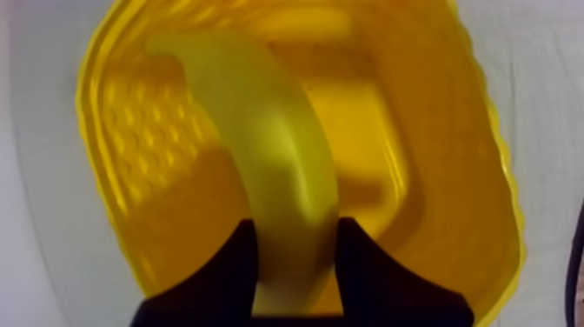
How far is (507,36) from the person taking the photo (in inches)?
7.87

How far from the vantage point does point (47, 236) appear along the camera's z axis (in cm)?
33.9

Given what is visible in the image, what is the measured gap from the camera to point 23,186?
1.110 ft

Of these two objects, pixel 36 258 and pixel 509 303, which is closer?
pixel 509 303

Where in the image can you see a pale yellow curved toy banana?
(276, 148)

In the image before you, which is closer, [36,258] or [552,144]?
[552,144]

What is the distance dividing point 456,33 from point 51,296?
56.4 centimetres

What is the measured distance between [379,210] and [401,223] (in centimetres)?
2.2

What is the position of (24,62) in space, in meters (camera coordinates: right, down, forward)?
(-0.335, -0.130, 0.307)

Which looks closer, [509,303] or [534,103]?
[534,103]

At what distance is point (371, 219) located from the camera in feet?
0.76

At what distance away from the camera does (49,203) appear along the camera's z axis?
0.33 metres

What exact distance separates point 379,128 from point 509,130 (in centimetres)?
10.3

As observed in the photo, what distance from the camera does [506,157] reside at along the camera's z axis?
0.21 metres

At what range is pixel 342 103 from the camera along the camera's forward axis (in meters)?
0.22

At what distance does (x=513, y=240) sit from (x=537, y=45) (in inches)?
6.03

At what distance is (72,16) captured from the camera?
0.916ft

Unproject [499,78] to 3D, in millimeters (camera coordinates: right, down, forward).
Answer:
(153, -64, 207)
